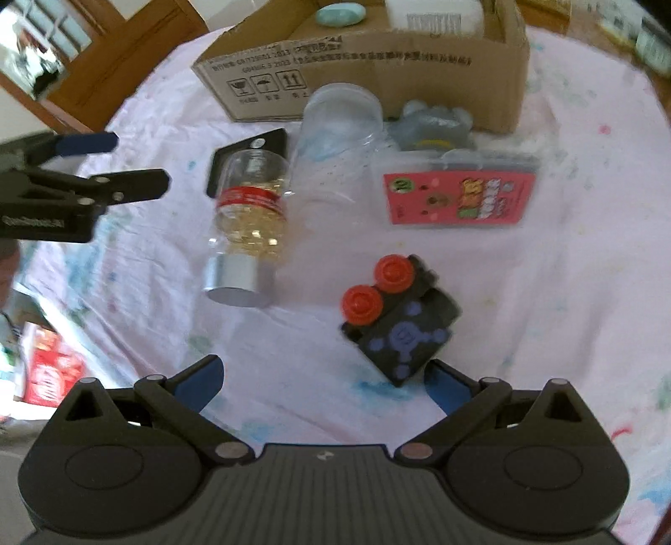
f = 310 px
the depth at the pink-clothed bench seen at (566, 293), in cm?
13.8 cm
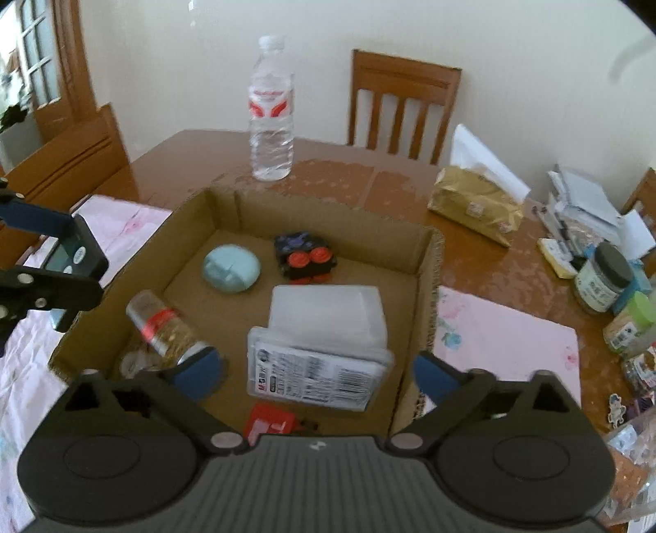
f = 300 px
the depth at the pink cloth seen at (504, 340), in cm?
26.7 cm
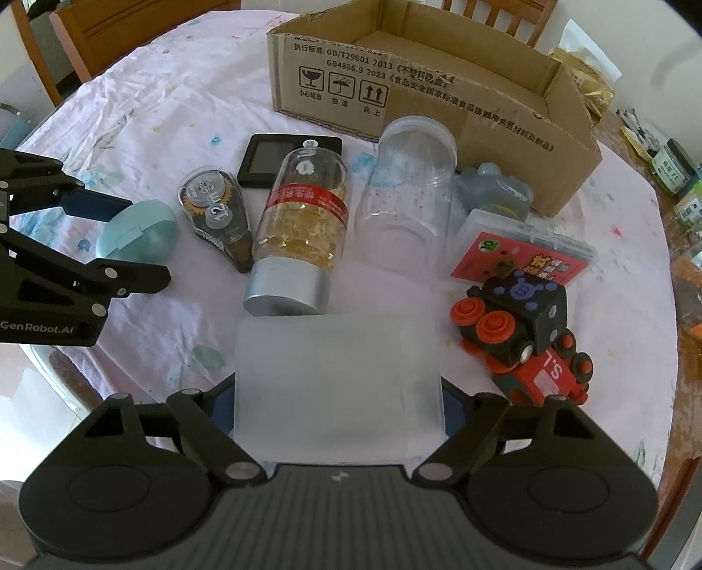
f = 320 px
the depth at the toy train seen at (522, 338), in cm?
13.4 cm
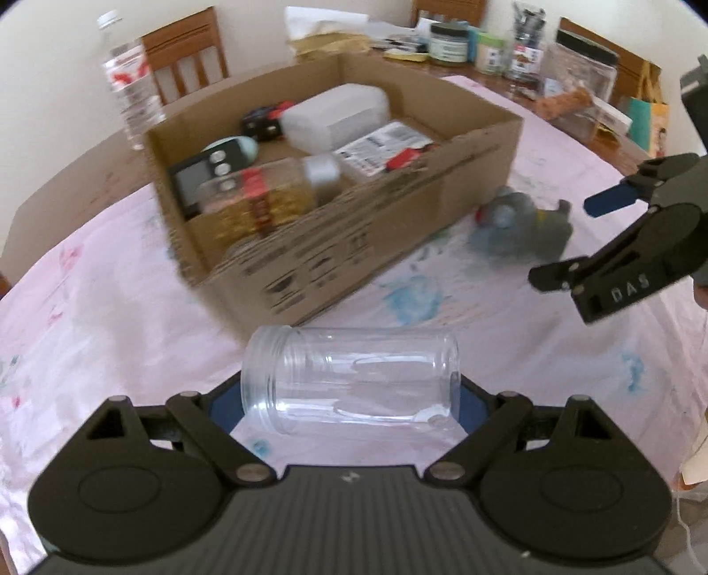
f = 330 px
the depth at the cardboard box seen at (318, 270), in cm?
17.4 cm
